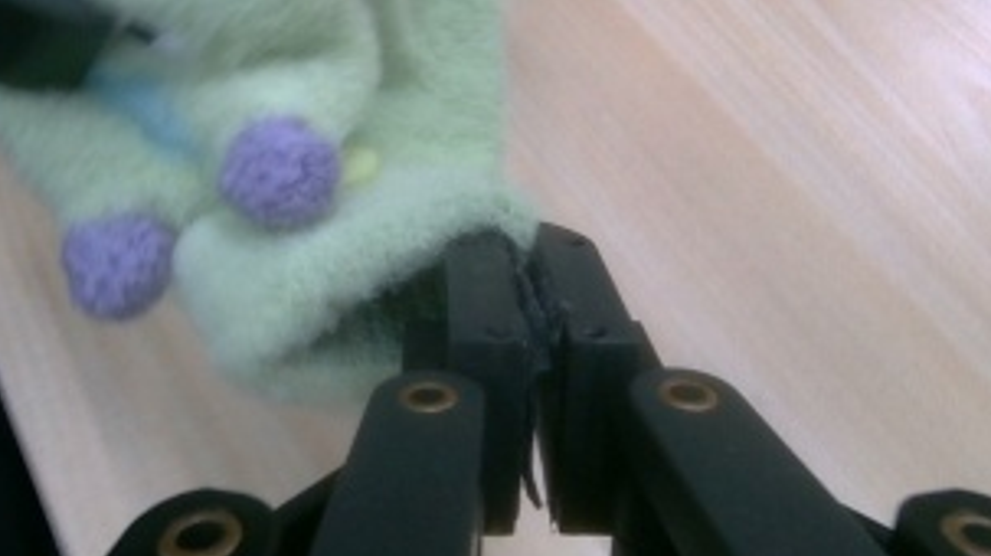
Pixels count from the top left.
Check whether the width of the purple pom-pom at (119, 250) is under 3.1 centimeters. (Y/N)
Y
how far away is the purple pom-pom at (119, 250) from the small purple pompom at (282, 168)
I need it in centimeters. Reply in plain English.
The distance separating the small purple pompom at (282, 168) and the purple pom-pom at (119, 250) is roughly 2.6 centimeters.
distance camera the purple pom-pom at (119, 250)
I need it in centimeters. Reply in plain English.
Relative to the camera, the purple pom-pom at (119, 250) sits at a depth of 9.8 centimeters.
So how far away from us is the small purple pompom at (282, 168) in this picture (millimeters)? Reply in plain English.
The distance between the lens and the small purple pompom at (282, 168) is 95 millimeters.
